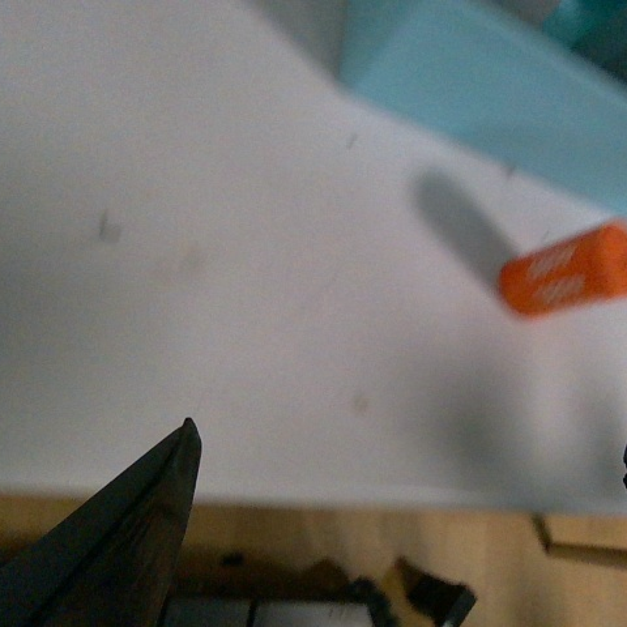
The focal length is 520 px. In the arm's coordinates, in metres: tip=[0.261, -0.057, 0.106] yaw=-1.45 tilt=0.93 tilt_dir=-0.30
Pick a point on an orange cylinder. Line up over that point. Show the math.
Orange cylinder: pixel (574, 268)
Going straight down, the gripper lands at: (194, 458)
Gap right in the image ≈ 0.191 m
Gap up in the image ≈ 0.113 m
Image right, in the arm's axes = (cos(yaw), sin(yaw)) = (cos(-1.45), sin(-1.45)) = (0.121, -0.993)
Image up, in the arm's axes = (-sin(yaw), cos(yaw)) = (0.993, 0.121)
Move = gap right × image right + gap up × image up = 0.191 × (0.121, -0.993) + 0.113 × (0.993, 0.121) = (0.135, -0.176) m
New position = tip + move = (0.261, -0.057) + (0.135, -0.176) = (0.396, -0.233) m
Distance to move = √(0.135² + (-0.176)²) = 0.222 m
Lined up already (within 0.02 m)? 0.222 ≥ 0.02, so no
